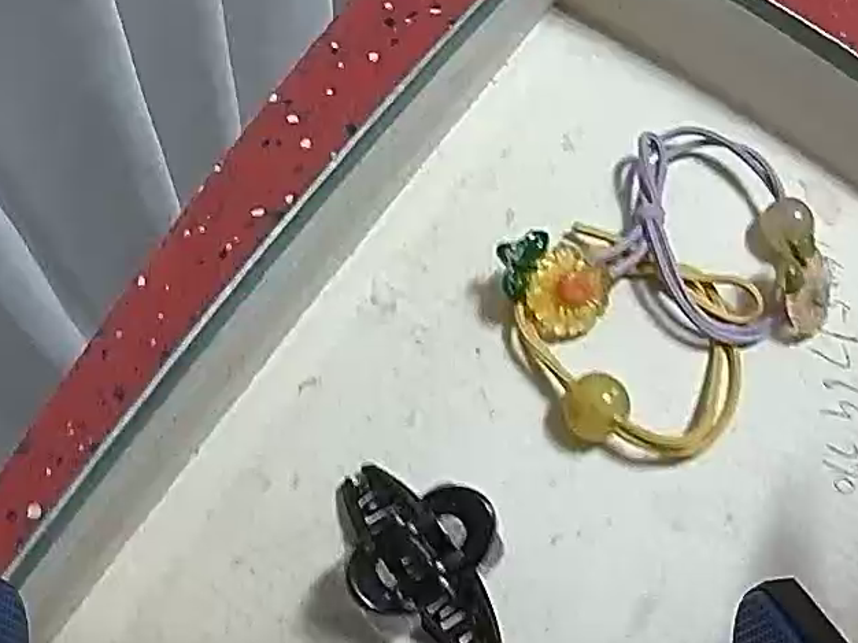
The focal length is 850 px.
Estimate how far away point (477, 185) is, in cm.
19.2
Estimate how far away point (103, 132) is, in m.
0.405
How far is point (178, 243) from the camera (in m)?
0.189
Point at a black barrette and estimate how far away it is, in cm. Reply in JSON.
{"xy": [415, 549], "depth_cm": 13.8}
